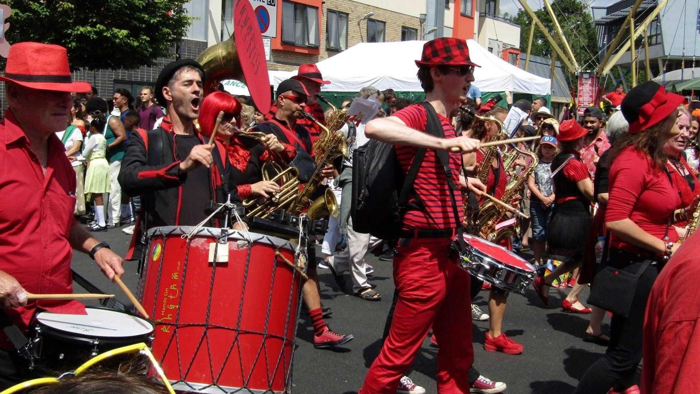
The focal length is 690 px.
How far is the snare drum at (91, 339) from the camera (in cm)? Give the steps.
Opposite edges: (29, 344), (154, 329)
Real size ≈ 39.1 cm
Size in the image = √((154 − 29)² + (344 − 329)²) = 126 px
Distance = focal length × real size ÷ size in the image = 690 × 39.1 ÷ 126 = 214.1 cm
